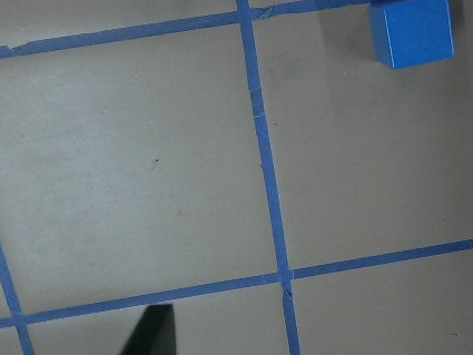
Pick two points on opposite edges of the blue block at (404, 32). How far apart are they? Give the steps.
Real size ≈ 5.9 cm
Endpoints: (373, 36), (450, 27)
Size in pixels = √((450 - 373)² + (36 - 27)²) = 78 px
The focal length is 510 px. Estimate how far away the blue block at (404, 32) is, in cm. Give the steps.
Distance = focal length × real size / size in pixels = 510 × 5.9 / 78 = 38.6 cm
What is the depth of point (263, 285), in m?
0.477
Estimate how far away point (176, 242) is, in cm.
46.0
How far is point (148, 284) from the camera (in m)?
0.468
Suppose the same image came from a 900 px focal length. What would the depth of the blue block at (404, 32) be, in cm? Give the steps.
Distance = focal length × real size / size in pixels = 900 × 5.9 / 78 = 68.1 cm
